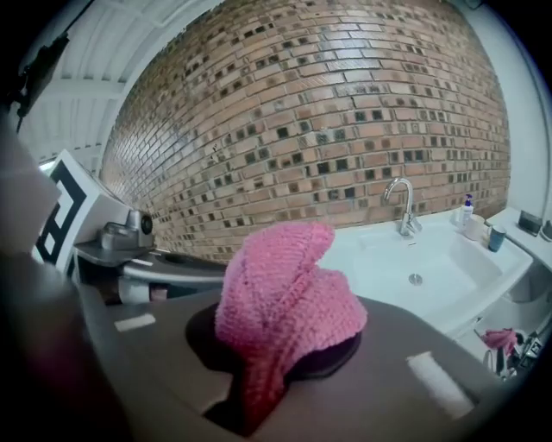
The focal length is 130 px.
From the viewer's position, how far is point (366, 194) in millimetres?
493

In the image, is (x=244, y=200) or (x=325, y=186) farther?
(x=244, y=200)

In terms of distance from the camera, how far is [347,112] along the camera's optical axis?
0.39 m

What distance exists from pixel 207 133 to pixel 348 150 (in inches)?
26.29

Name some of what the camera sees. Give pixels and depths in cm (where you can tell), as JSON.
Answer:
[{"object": "blue cup", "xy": [495, 237]}, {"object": "chrome faucet", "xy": [405, 225]}, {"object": "brick wall", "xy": [285, 112], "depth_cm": 44.5}, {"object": "bottle", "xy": [466, 210]}, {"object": "white sink", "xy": [371, 252], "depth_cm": 42.9}, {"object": "pink cloth", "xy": [281, 298]}]

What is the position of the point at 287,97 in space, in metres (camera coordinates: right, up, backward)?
(0.046, 0.491, -0.417)

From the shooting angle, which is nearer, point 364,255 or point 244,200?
point 364,255

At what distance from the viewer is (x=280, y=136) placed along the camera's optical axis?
0.49 metres

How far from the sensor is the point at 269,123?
47.6 cm

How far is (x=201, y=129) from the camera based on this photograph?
0.55 m

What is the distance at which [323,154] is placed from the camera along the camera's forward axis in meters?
0.48

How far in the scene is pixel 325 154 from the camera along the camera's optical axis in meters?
0.48

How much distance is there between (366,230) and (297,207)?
335 mm

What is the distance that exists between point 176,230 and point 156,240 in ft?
1.67

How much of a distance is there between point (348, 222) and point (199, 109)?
37.26 inches

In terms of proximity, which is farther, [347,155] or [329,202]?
[329,202]

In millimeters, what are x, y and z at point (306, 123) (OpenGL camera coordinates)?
(120, 382, -444)

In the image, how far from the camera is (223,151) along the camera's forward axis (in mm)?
571
